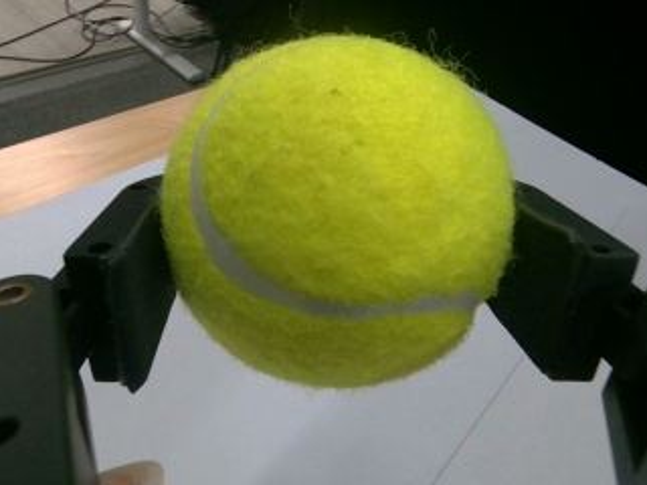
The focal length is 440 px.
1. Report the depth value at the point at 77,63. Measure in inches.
approximately 64.3 inches
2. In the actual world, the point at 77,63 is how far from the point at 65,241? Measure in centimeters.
approximately 171.0 centimeters
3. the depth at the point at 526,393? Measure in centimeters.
approximately 28.4 centimeters
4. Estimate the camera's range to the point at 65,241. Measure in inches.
approximately 11.0 inches
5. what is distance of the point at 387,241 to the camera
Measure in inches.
approximately 2.7 inches
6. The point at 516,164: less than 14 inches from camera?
no
